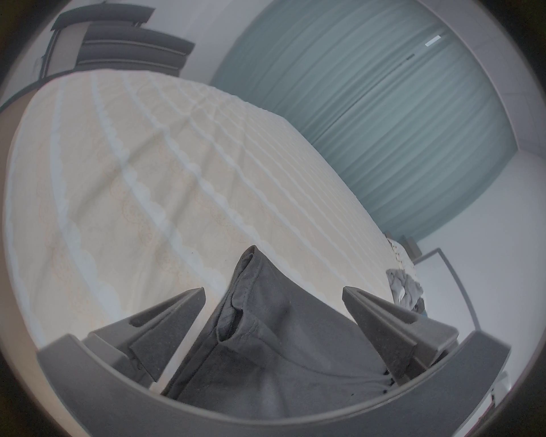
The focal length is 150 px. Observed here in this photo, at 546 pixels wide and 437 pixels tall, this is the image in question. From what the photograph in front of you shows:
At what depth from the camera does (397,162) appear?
111.3cm

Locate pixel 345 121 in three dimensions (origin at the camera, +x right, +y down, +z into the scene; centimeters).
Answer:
(69.5, -92.7, 115.2)

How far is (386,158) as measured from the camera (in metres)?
1.144

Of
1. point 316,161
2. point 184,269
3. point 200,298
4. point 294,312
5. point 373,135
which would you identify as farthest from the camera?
point 373,135

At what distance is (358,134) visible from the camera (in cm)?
116.4

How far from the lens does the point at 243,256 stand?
0.159m

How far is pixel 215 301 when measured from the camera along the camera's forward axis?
0.374ft

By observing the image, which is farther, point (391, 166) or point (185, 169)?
point (391, 166)

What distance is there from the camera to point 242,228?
18.3cm

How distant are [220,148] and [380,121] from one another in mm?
1558

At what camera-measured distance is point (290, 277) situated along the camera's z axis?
0.186 m

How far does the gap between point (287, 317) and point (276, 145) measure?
18.92 inches

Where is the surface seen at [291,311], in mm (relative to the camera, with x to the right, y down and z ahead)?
(21, 103, 147)

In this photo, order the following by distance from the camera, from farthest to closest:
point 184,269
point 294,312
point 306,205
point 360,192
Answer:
point 360,192
point 306,205
point 294,312
point 184,269

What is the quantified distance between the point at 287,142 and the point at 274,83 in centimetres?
126.2

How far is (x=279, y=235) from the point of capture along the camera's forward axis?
221 mm

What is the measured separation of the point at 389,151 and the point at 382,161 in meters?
0.123

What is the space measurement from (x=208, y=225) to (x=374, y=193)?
165.0 centimetres

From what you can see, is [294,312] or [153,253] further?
[294,312]

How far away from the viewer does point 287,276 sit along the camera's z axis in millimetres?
184

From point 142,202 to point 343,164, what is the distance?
1573 millimetres

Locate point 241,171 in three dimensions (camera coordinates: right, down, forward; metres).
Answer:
(-0.054, -0.080, 0.244)

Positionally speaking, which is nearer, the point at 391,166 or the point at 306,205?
the point at 306,205
